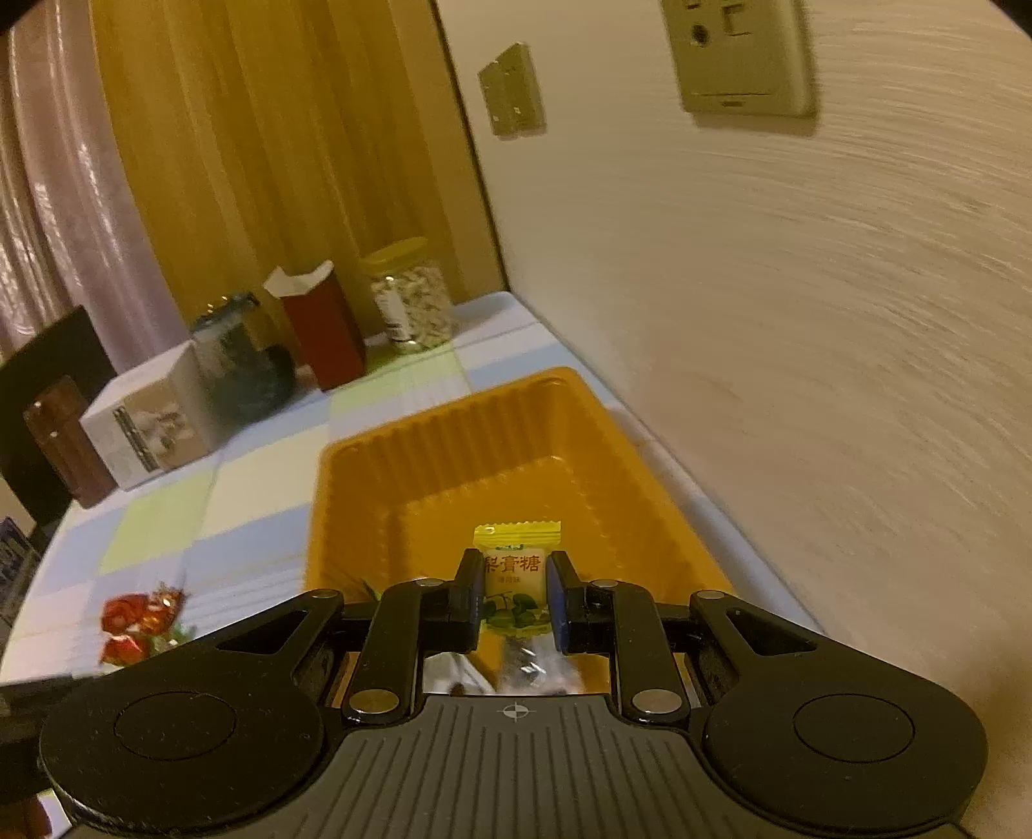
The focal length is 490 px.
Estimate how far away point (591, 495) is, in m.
0.348
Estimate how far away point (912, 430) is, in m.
0.138
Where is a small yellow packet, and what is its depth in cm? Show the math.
Position in the image: (514, 552)
Edges: (517, 523), (517, 636)
Apparent size = 636 - 523 = 113 px
Physical size: about 3.5 cm
Depth = focal length * physical size / apparent size = 490 * 3.5 / 113 = 15.2 cm
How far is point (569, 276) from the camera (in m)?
0.469
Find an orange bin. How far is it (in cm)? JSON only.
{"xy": [528, 450], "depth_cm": 39.9}
